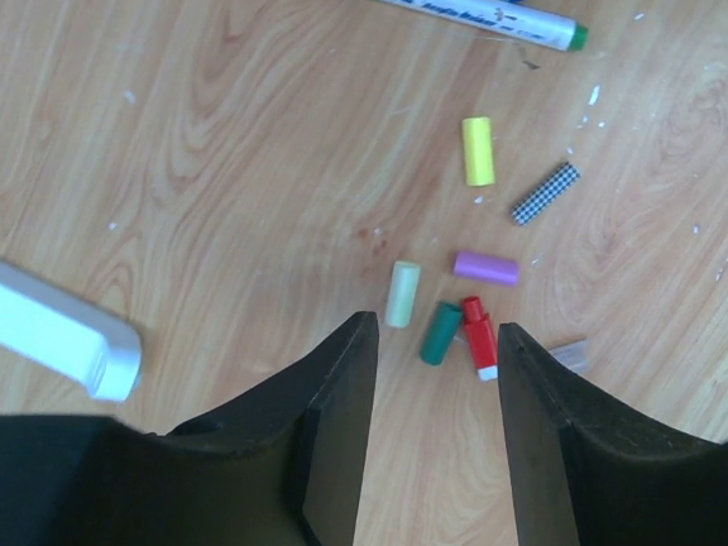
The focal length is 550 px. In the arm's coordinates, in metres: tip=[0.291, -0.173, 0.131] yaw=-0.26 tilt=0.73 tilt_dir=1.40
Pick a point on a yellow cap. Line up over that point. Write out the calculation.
Yellow cap: at (477, 124)
Going straight down, the gripper lands at: (455, 265)
Offset right in the picture ≈ 0.008 m
Offset up in the picture ≈ 0.063 m
Picture right, in the arm's axes = (cos(yaw), sin(yaw)) = (cos(-0.26), sin(-0.26)) = (0.966, -0.257)
Picture up, in the arm's axes = (-sin(yaw), cos(yaw)) = (0.257, 0.966)
Move = offset right × picture right + offset up × picture up = 0.008 × (0.966, -0.257) + 0.063 × (0.257, 0.966) = (0.024, 0.059) m
Target = tip + move = (0.291, -0.173) + (0.024, 0.059) = (0.315, -0.114) m
Length of the move = √(0.024² + 0.059²) = 0.064 m
Lined up to begin with (within 0.02 m)? 0.064 ≥ 0.02, so no
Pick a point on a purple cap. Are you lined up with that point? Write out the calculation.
Purple cap: at (480, 267)
Going straight down, the gripper lands at: (455, 265)
Offset right in the picture ≈ 0.012 m
Offset up in the picture ≈ -0.001 m
Picture right, in the arm's axes = (cos(yaw), sin(yaw)) = (cos(-0.26), sin(-0.26)) = (0.966, -0.257)
Picture up, in the arm's axes = (-sin(yaw), cos(yaw)) = (0.257, 0.966)
Move = offset right × picture right + offset up × picture up = 0.012 × (0.966, -0.257) + (-0.001) × (0.257, 0.966) = (0.011, -0.004) m
Target = tip + move = (0.291, -0.173) + (0.011, -0.004) = (0.302, -0.177) m
Length of the move = √(0.011² + (-0.004)²) = 0.012 m
Lined up (within 0.02 m)? 0.012 < 0.02, so yes
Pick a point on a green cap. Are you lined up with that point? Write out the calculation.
Green cap: at (448, 314)
Going straight down, the gripper lands at: (455, 265)
Offset right in the picture ≈ -0.004 m
Offset up in the picture ≈ -0.025 m
Picture right, in the arm's axes = (cos(yaw), sin(yaw)) = (cos(-0.26), sin(-0.26)) = (0.966, -0.257)
Picture up, in the arm's axes = (-sin(yaw), cos(yaw)) = (0.257, 0.966)
Move = offset right × picture right + offset up × picture up = -0.004 × (0.966, -0.257) + (-0.025) × (0.257, 0.966) = (-0.010, -0.023) m
Target = tip + move = (0.291, -0.173) + (-0.010, -0.023) = (0.281, -0.196) m
Length of the move = √((-0.010)² + (-0.023)²) = 0.025 m
Lined up (within 0.02 m)? 0.025 ≥ 0.02, so no
